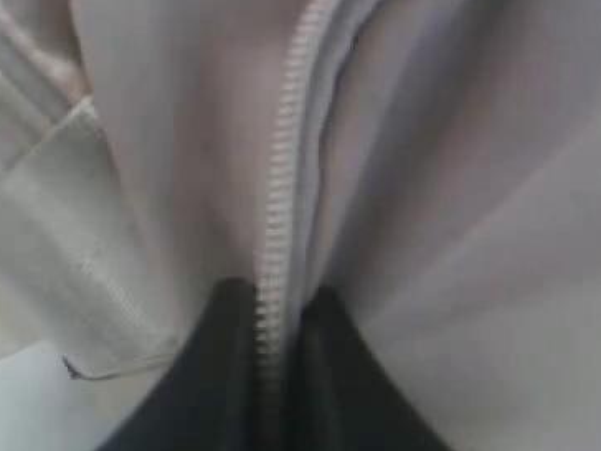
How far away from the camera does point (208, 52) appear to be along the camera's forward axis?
0.121 metres

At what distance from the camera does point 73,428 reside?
251 mm

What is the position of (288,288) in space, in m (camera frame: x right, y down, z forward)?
(-0.002, 0.008, 0.108)

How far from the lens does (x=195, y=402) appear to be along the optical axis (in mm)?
86

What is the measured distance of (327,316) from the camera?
4.23 inches

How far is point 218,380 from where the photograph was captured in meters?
0.090

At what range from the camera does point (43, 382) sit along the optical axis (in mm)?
250

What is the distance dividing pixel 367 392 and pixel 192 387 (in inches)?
0.74

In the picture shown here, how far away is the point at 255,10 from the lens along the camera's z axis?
0.119 metres

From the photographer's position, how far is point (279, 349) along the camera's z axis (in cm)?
10.5

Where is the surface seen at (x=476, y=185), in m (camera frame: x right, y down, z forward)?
(0.030, -0.007, 0.142)

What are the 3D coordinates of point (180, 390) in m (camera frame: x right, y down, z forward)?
(-0.013, 0.017, 0.089)

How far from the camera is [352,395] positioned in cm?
8.9

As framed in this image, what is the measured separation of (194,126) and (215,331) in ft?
0.116
